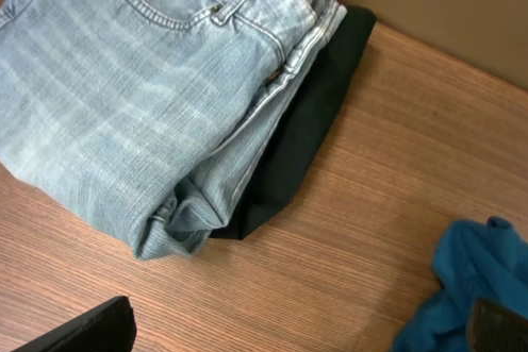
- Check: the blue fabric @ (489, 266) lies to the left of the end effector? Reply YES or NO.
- NO
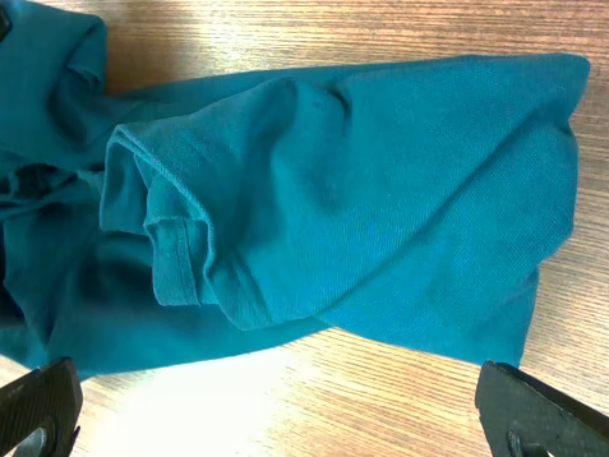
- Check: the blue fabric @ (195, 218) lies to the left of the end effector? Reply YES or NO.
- YES
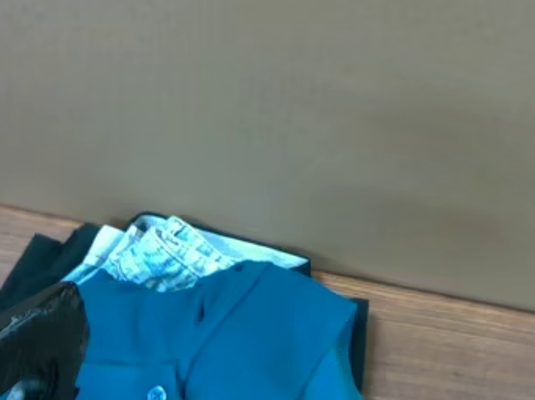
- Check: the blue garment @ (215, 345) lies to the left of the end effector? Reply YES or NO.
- YES
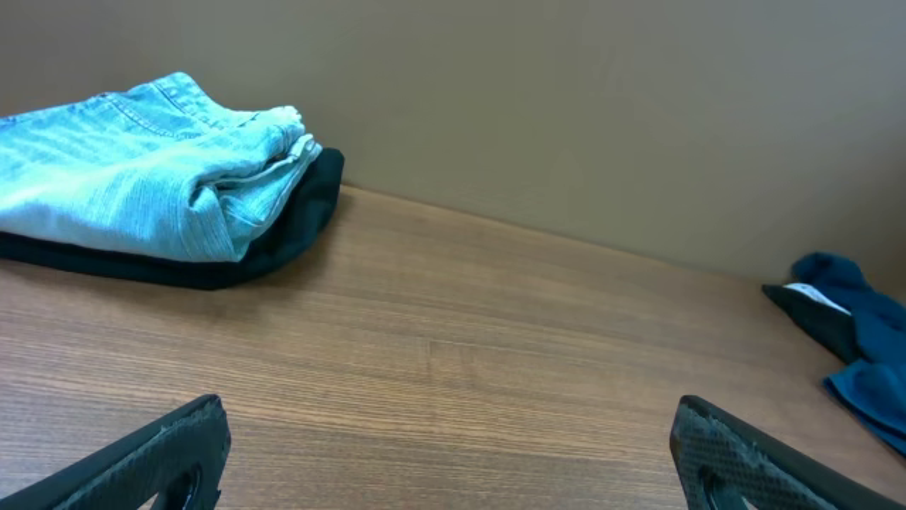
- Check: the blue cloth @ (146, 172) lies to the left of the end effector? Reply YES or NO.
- YES
